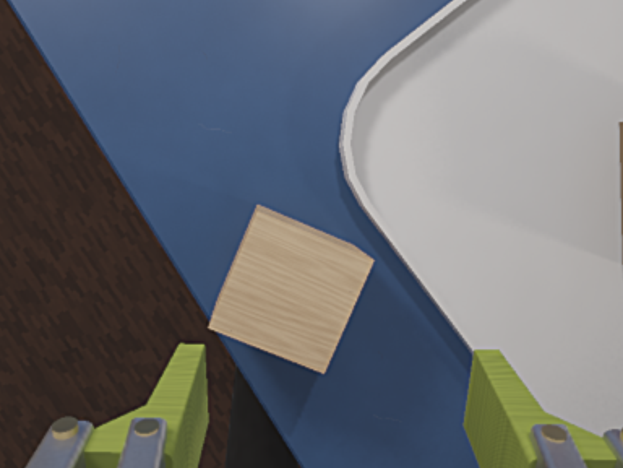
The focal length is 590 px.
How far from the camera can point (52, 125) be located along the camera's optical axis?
3.401ft

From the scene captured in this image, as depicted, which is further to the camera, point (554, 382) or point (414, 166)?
point (554, 382)

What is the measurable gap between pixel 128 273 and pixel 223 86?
2.704 ft

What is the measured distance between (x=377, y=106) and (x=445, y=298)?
0.116 meters

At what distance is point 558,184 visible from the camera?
33.8 cm

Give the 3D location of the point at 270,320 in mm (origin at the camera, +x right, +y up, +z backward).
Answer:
(-19, -41, -273)

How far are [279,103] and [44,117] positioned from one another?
85.5 centimetres

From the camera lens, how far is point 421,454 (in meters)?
0.350

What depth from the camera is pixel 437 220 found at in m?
0.333

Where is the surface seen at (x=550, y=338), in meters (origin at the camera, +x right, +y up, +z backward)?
(0.142, -0.062, -0.347)

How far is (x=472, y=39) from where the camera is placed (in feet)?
1.067

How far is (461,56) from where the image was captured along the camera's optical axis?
0.325m

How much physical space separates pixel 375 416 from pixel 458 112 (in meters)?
0.181

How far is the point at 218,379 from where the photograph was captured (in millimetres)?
1110

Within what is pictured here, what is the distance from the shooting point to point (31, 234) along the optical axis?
1052mm
